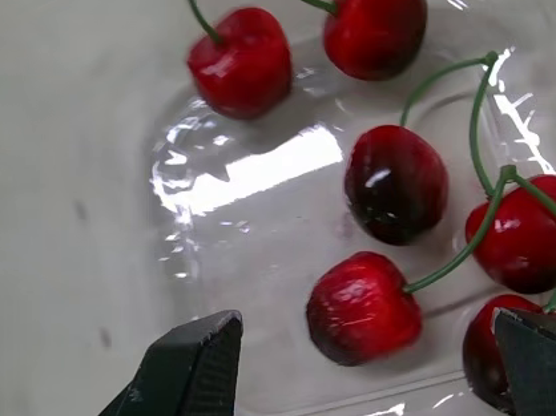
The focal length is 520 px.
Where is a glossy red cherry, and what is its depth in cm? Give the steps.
Location: (375, 29)
Edge pixels: (336, 9), (423, 35)
Size in the image = √((423 − 336)² + (35 − 9)²) = 91 px
Real size ≈ 2.6 cm
Depth = focal length × real size / size in the image = 520 × 2.6 / 91 = 14.9 cm
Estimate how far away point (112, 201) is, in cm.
17.5
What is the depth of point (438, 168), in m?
0.141
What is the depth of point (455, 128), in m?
0.161
